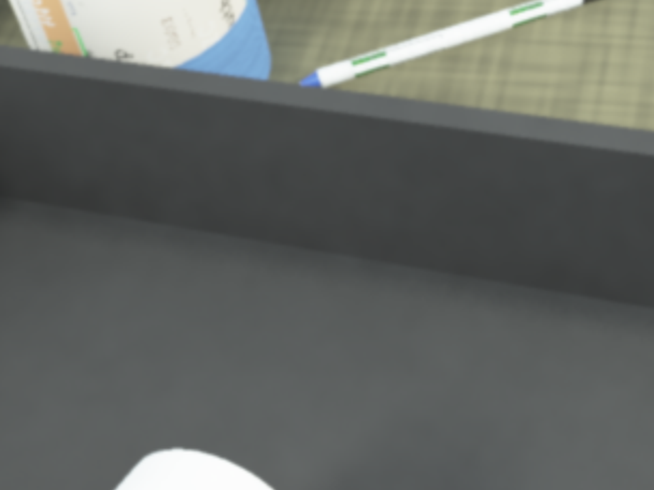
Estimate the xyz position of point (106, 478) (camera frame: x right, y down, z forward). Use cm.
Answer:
(-6.9, 7.3, 45.8)

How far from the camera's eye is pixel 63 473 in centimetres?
46.2

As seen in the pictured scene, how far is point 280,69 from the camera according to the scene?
573 millimetres

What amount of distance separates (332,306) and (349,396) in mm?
38

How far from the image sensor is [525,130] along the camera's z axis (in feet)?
1.391

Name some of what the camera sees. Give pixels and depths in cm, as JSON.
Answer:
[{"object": "pen", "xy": [459, 35], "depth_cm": 55.9}]

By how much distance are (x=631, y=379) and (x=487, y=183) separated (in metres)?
0.075

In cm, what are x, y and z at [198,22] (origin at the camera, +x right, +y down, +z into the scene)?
(-4.6, -8.0, 51.8)

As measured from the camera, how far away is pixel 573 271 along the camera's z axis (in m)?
0.463

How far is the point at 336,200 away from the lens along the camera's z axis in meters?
0.478

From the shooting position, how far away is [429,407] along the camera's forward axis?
454 millimetres

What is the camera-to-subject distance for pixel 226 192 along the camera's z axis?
0.496 meters

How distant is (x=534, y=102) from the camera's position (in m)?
0.537
